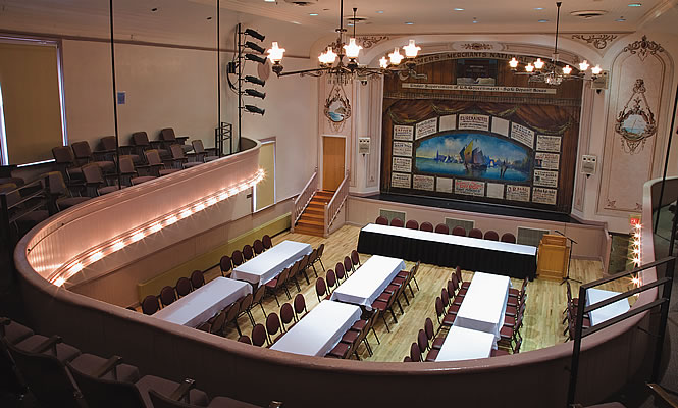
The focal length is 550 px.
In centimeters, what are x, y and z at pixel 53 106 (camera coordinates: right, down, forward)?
(-528, -180, 1022)

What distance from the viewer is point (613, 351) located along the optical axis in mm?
4125

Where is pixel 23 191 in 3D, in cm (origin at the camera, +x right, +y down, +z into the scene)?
(-518, -21, 909)

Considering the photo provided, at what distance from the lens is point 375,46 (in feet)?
54.4

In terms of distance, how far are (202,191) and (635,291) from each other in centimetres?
790

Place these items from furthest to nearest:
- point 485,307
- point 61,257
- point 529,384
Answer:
point 485,307 → point 61,257 → point 529,384

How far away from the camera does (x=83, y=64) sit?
34.7 ft

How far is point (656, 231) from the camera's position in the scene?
28.5 ft

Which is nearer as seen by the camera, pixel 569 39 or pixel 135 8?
pixel 135 8

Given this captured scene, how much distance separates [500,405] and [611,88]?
12.5 m

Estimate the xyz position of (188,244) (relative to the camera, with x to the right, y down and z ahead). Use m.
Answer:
(-3.37, 0.90, 12.36)

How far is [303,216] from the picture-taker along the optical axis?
17141mm

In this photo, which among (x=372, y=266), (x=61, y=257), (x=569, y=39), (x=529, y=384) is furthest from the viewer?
(x=569, y=39)

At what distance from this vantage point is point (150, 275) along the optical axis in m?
11.2

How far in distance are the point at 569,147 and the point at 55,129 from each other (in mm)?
13147

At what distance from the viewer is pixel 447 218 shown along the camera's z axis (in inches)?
643

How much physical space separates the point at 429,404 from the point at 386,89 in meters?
14.8

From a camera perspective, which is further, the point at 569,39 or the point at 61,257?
the point at 569,39

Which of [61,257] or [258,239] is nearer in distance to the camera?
[61,257]

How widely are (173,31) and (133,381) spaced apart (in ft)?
31.9

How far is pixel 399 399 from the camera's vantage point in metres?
3.85

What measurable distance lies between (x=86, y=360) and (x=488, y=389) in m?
3.04

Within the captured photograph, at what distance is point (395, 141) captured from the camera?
18.1 metres
